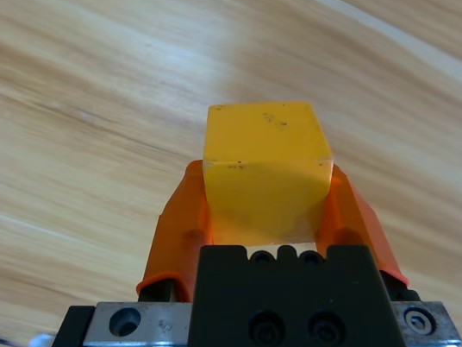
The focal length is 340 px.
Width of the yellow cube please. In centimeters, please. Number only. Answer: 4.3
What's the camera depth reading for the yellow cube, in centimeters? Number only. Answer: 11.2
